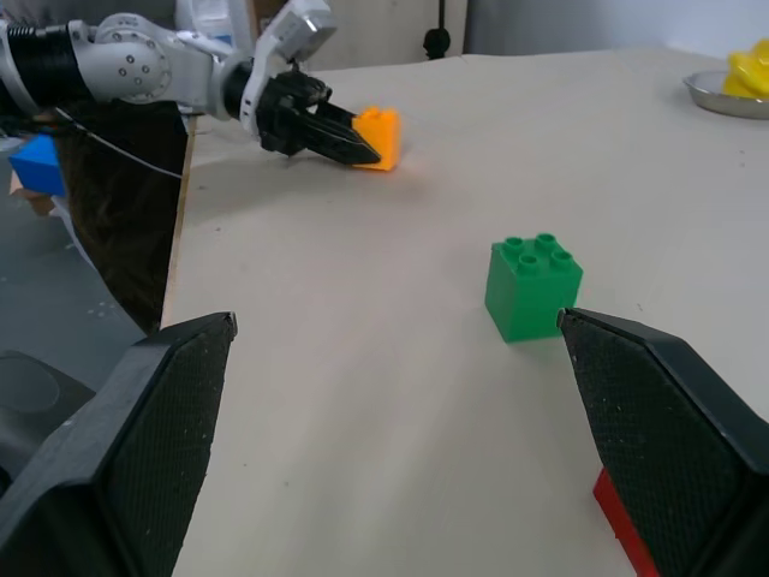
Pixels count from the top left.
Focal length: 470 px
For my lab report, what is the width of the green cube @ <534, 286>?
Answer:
4.7 cm
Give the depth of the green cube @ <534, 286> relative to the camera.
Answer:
21.5 cm
